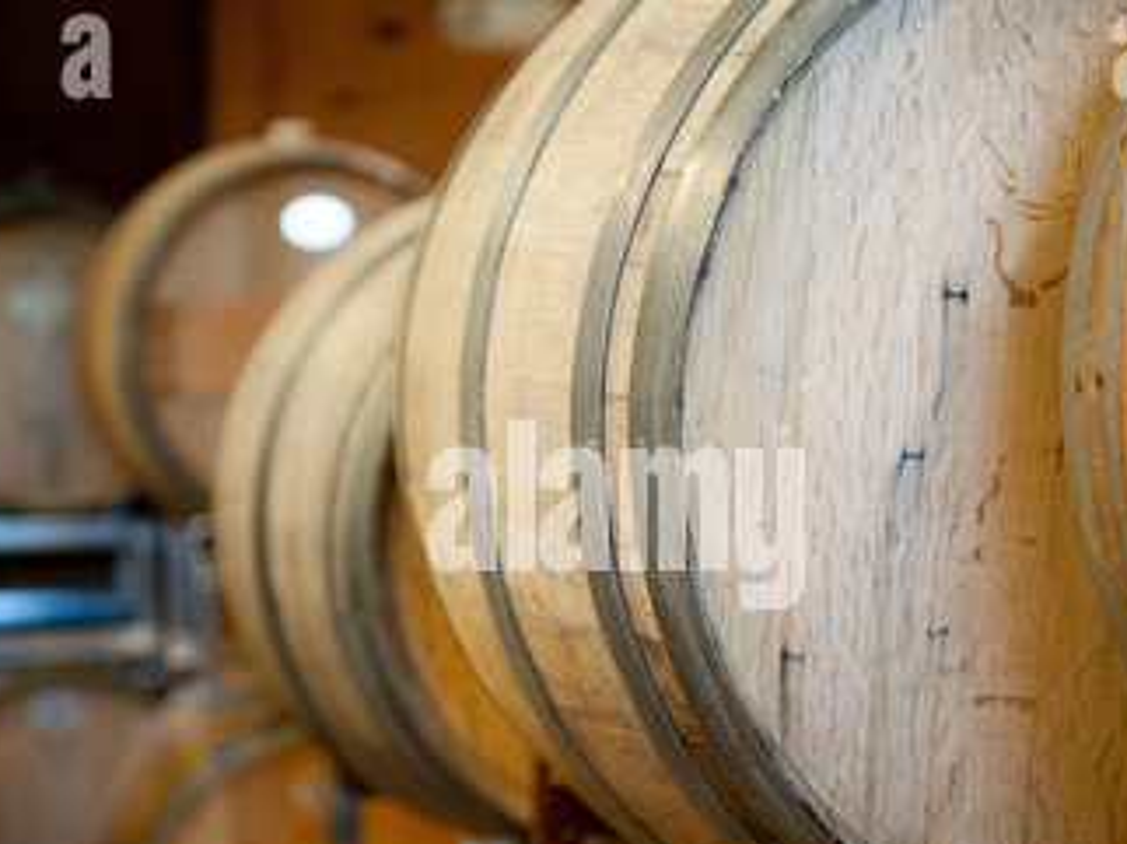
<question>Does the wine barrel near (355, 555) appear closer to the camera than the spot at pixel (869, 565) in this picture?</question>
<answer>No</answer>
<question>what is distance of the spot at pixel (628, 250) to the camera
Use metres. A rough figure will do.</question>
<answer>Approximately 1.91 m.</answer>
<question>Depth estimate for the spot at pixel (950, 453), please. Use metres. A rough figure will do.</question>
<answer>It's roughly 1.97 m from the lens.</answer>
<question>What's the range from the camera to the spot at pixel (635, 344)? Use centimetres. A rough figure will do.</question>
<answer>The depth is 189 cm.</answer>
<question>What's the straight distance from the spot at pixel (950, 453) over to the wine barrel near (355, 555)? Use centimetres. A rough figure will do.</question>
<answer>Just about 86 cm.</answer>
